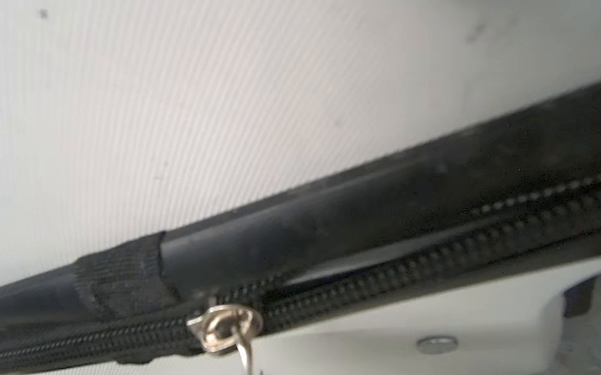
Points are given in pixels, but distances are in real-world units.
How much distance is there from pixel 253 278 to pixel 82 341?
5.0 centimetres

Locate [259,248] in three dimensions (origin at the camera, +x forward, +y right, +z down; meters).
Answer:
(0.074, -0.007, 0.010)

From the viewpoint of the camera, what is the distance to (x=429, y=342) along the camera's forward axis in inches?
4.65

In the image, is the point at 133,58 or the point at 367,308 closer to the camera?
the point at 133,58

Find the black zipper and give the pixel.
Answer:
(513, 211)

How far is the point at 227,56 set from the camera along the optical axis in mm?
53

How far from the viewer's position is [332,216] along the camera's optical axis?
0.224 feet

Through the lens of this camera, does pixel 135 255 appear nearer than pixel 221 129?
No

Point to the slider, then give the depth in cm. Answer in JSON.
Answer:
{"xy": [221, 325], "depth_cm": 8.5}

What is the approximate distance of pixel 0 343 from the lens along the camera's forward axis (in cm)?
10.6

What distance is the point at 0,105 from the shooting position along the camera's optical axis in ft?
0.189

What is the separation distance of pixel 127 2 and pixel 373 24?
29 mm

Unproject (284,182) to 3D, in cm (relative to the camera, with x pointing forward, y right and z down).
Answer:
(6.9, -0.3, -0.1)

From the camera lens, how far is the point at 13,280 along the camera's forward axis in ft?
0.309

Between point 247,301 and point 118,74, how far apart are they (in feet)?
0.154

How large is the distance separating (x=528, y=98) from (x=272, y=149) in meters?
0.034

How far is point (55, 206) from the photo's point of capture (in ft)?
0.245

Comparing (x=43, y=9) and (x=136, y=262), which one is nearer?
(x=43, y=9)

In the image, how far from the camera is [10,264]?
0.293 ft
